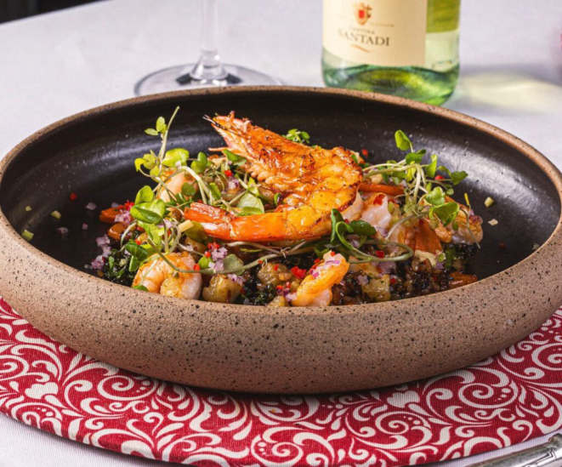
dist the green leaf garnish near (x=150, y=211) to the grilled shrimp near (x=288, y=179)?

6.2 cm

